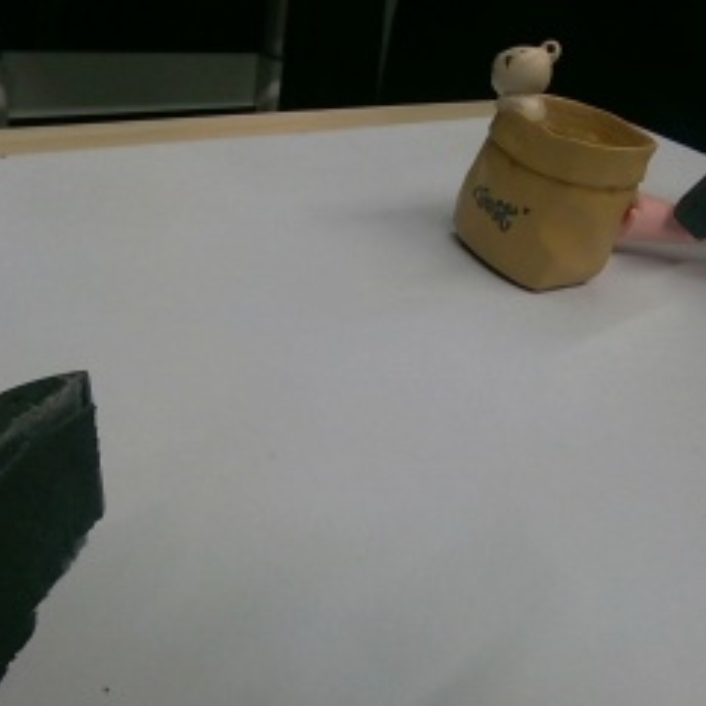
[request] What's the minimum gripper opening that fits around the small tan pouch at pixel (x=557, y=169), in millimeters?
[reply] 79
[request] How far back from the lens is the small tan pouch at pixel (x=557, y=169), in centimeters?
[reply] 28.9
